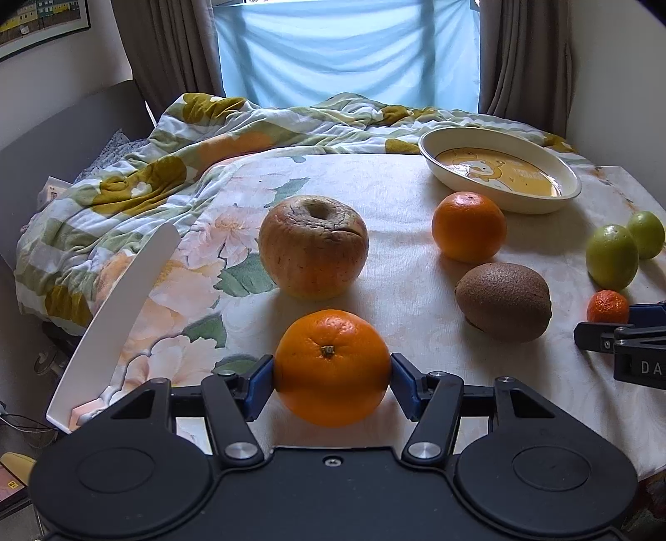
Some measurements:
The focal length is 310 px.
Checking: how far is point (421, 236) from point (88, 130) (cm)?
approximately 138.1 cm
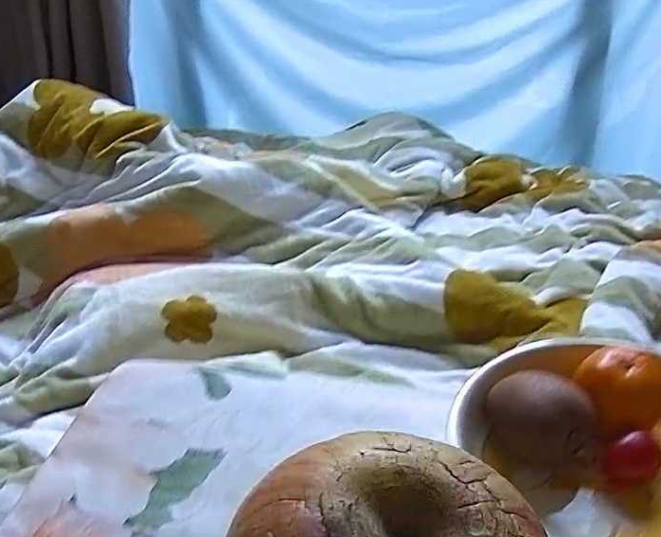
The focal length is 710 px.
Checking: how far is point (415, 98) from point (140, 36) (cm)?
approximately 65.3 cm
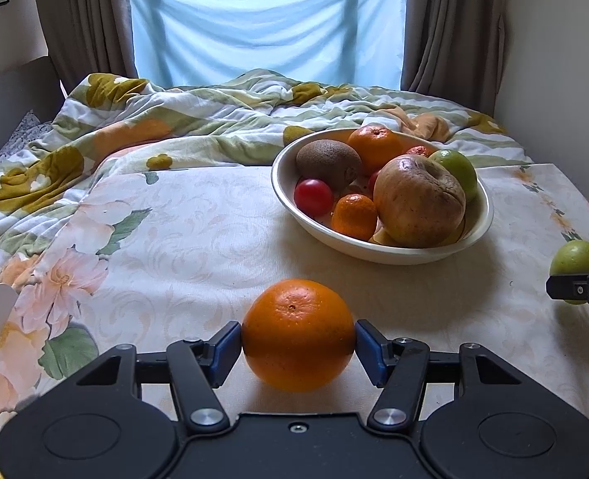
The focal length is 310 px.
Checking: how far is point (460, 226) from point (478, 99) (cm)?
approximately 135.5 cm
